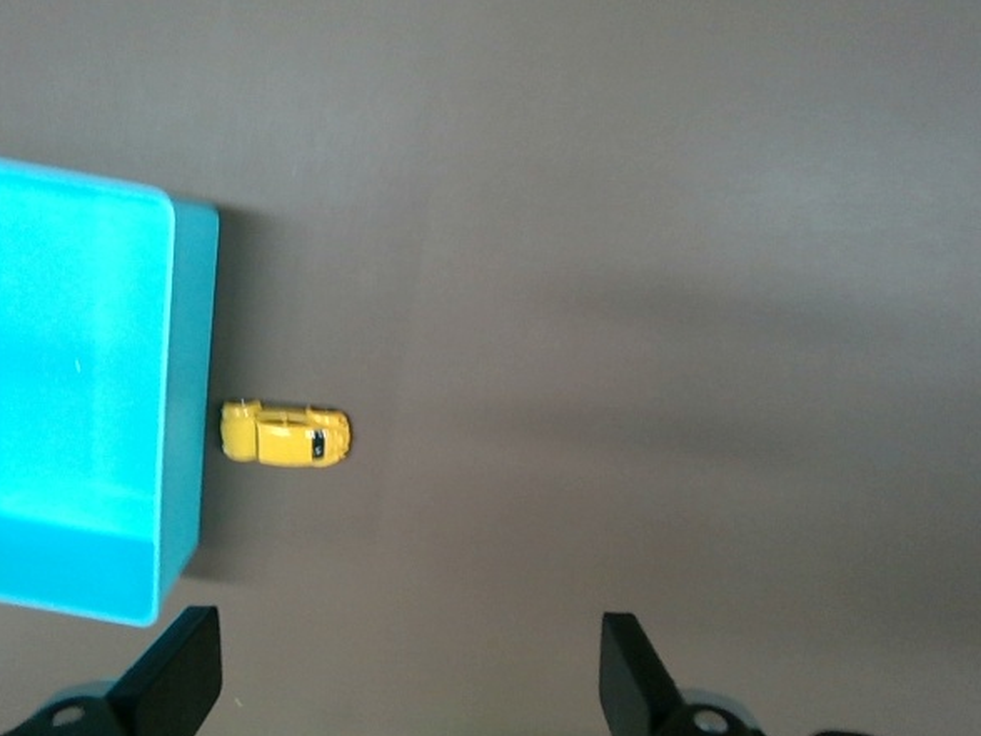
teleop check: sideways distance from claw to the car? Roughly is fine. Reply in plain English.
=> The lateral shift required before the jaws line up with the car is 122 mm left.
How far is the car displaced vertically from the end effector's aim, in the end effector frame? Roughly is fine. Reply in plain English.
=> The TCP, moving up or down in the tool frame to center on the car, needs to go 4 mm up.
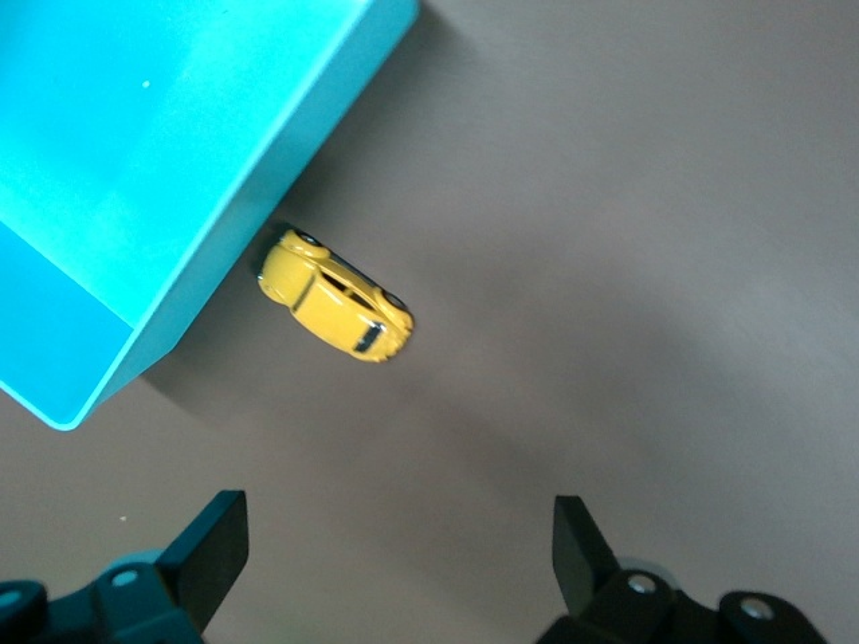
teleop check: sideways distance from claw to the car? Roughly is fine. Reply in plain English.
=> The lateral shift required before the jaws line up with the car is 52 mm left.
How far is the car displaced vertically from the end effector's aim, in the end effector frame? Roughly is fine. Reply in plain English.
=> The TCP, moving up or down in the tool frame to center on the car, needs to go 66 mm up.
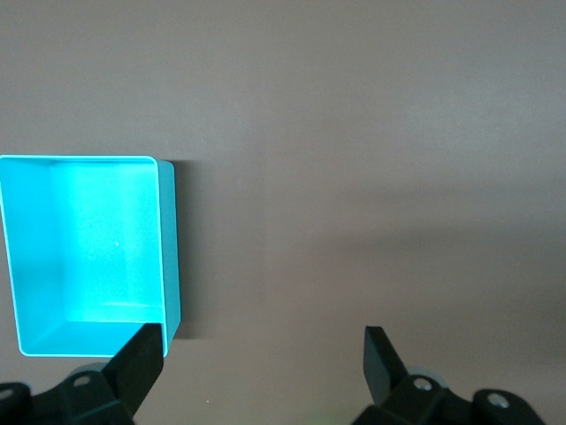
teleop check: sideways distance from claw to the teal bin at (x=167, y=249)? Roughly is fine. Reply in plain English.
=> The lateral shift required before the jaws line up with the teal bin at (x=167, y=249) is 184 mm left.
